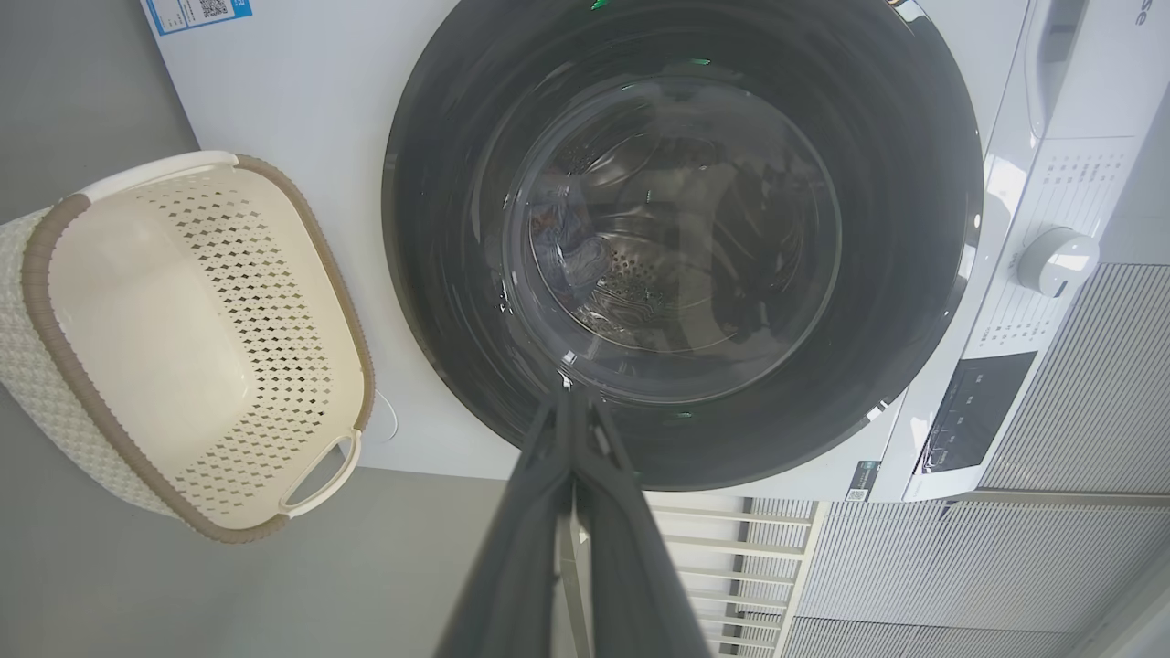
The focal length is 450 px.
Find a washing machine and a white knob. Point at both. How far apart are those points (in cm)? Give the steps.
Washing machine: at (737, 211), depth ≈ 37.7 cm
White knob: at (1058, 261), depth ≈ 32.5 cm
Difference in the image plane ≈ 23.9 cm
Depth difference = 37.7 − 32.5 = 5.2 cm
Straight-line distance = √(difference in the image plane² + depth difference²) = √(23.9² + 5.2²) = 24.5 cm
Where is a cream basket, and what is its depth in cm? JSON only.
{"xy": [185, 357], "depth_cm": 42.0}
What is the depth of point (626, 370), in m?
0.45
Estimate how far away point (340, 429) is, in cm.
45.7
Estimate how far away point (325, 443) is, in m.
0.44
